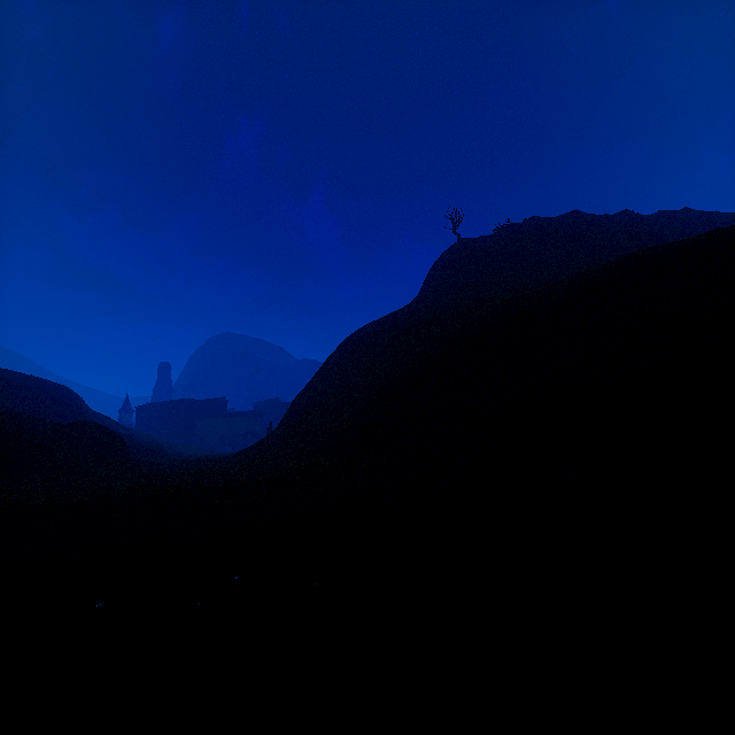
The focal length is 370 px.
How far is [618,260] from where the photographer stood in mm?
14547

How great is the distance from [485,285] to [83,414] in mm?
44301

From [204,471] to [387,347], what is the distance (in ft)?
44.1

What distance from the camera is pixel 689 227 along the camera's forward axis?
1364 inches

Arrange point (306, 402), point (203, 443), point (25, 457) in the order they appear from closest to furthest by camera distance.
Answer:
1. point (25, 457)
2. point (306, 402)
3. point (203, 443)

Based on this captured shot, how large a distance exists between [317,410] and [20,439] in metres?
15.4

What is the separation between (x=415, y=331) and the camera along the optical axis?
23.7 metres

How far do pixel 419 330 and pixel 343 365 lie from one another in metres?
7.70

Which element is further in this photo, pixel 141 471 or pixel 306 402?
pixel 306 402

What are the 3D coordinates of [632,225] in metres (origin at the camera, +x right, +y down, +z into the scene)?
(24.15, -12.94, 33.53)

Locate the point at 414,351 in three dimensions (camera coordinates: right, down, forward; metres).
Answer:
(2.57, -0.86, 20.28)

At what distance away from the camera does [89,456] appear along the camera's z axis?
22.0 metres

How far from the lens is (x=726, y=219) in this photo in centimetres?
3684

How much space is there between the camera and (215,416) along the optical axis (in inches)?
3061

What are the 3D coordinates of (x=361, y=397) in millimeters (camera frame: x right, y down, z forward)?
(-357, 1722, 20797)

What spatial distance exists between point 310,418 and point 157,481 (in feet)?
34.8

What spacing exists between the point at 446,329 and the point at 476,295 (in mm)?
7958

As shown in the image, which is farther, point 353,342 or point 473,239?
point 473,239

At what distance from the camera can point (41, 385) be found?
136ft

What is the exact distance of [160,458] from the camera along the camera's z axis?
123 feet

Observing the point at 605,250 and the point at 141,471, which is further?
the point at 605,250

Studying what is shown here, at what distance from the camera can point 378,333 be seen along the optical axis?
29.1 m

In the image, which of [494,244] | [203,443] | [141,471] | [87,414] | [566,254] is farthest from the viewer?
[203,443]
